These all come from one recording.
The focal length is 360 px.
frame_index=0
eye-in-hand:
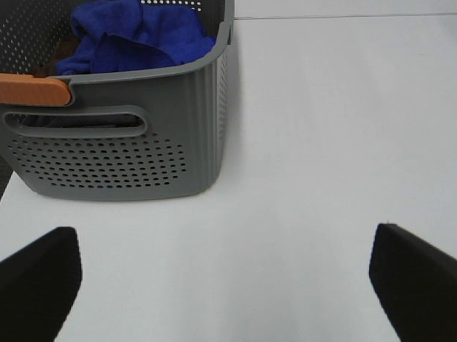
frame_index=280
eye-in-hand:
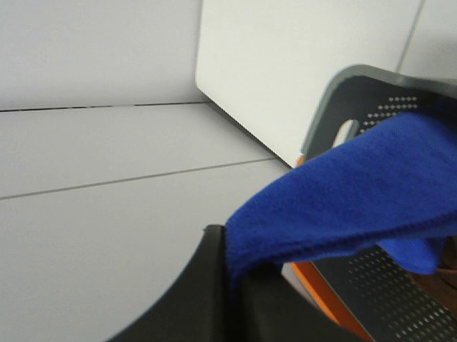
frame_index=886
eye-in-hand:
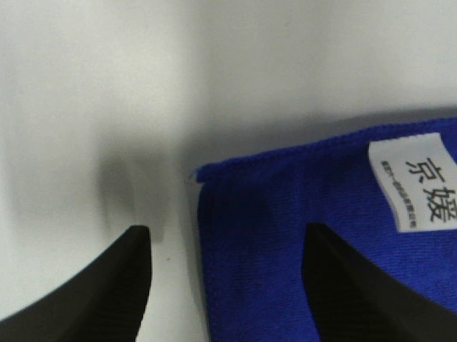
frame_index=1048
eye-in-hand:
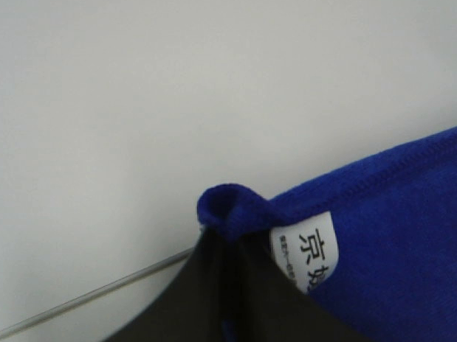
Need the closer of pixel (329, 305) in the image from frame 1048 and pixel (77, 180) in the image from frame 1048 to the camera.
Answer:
pixel (329, 305) in the image from frame 1048
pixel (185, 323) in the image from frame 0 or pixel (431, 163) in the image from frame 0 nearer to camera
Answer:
pixel (185, 323) in the image from frame 0
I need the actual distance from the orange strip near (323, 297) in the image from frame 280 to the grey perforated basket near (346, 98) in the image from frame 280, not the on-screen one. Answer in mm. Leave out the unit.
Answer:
228
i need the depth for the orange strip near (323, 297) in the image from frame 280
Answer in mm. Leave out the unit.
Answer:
430
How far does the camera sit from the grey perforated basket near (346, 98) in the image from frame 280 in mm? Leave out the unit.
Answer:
390
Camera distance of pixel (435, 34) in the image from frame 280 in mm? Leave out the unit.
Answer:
458
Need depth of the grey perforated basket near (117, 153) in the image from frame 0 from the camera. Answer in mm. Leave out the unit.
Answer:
348
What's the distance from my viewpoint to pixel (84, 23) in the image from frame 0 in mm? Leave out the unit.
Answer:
469
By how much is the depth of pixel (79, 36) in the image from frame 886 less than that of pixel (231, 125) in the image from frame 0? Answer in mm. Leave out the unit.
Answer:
385
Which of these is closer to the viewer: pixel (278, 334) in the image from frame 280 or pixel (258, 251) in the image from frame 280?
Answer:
pixel (278, 334) in the image from frame 280
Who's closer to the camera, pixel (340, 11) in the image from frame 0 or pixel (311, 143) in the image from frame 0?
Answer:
pixel (311, 143) in the image from frame 0
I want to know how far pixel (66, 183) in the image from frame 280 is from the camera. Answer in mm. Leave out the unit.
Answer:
609
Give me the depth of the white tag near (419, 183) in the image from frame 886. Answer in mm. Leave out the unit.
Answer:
134
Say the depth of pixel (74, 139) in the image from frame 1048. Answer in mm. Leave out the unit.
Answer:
220
